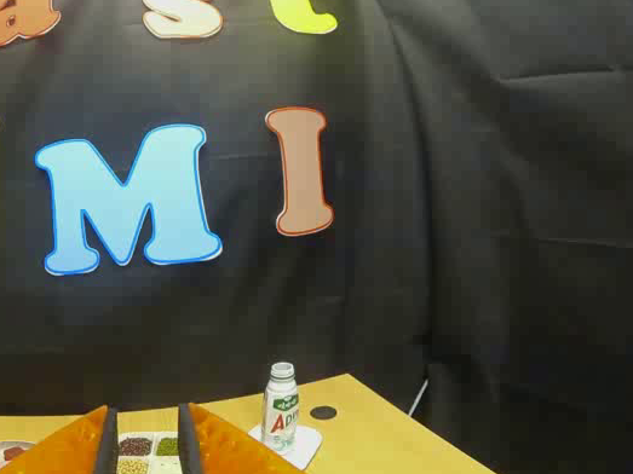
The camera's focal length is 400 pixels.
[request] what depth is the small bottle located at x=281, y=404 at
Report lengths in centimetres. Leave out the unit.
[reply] 63.2
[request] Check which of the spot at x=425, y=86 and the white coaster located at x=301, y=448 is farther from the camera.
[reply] spot at x=425, y=86
